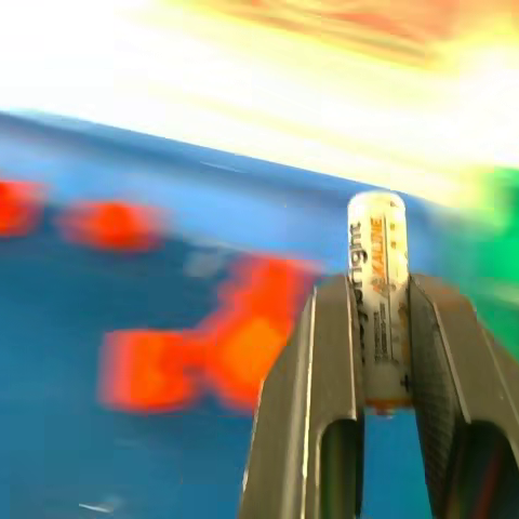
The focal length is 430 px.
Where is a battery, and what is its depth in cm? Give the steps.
Pixel: (377, 233)
Endpoints: (376, 191), (384, 413)
Size in the image = sqrt((384 - 376)**2 + (413 - 191)**2) = 222 px
Actual size ~ 4.8 cm
Depth = focal length * actual size / size in the image = 430 * 4.8 / 222 = 9.3 cm
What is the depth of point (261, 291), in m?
0.200
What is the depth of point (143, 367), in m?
0.180
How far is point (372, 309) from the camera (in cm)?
8.6
